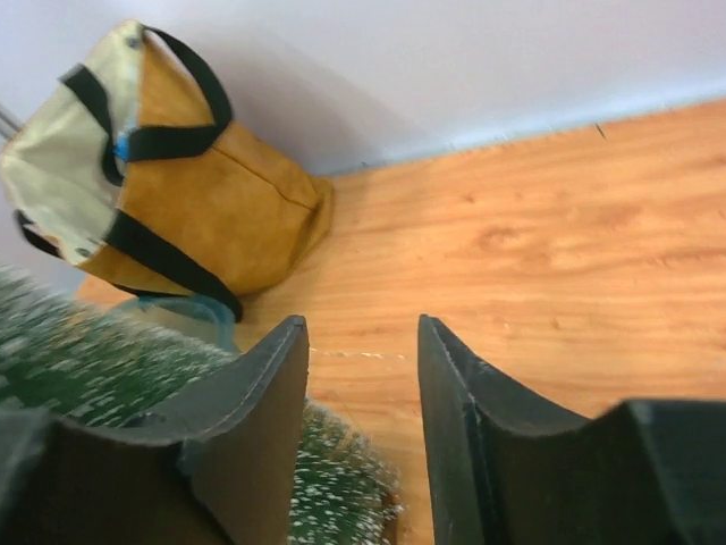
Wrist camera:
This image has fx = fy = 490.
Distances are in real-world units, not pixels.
distance between the spot at pixel (x=369, y=493) and the spot at pixel (x=355, y=208): 397 mm
the spot at pixel (x=369, y=493) camera range: 335 mm
closer to camera (the spot at pixel (x=187, y=200) vs the spot at pixel (x=355, y=208)): the spot at pixel (x=187, y=200)
the spot at pixel (x=187, y=200) ↔ the spot at pixel (x=402, y=509) distance: 358 mm
more remote of the spot at pixel (x=509, y=38) and the spot at pixel (x=402, y=509): the spot at pixel (x=509, y=38)
measured depth of the spot at pixel (x=530, y=105): 579 mm
